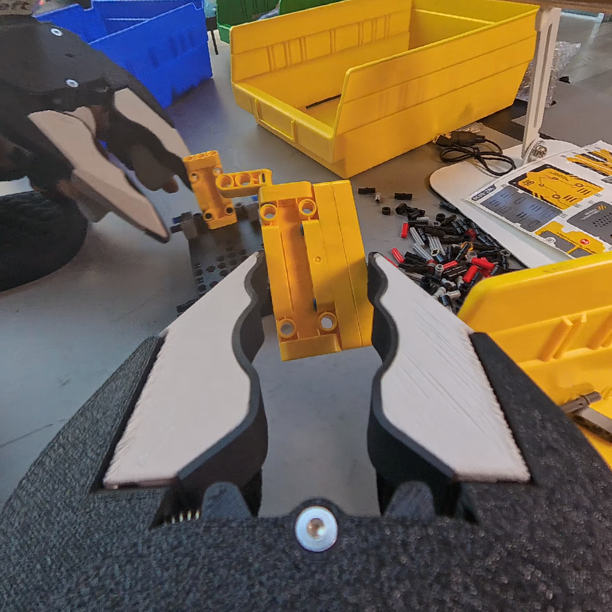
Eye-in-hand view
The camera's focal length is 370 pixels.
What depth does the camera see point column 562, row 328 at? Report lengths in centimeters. 13.9 cm
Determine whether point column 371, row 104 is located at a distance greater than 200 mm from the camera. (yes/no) Yes
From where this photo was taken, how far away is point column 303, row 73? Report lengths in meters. 0.461 m
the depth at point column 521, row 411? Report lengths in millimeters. 73 mm
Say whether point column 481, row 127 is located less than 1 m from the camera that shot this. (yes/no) Yes
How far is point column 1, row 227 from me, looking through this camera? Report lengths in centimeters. 32.3 cm
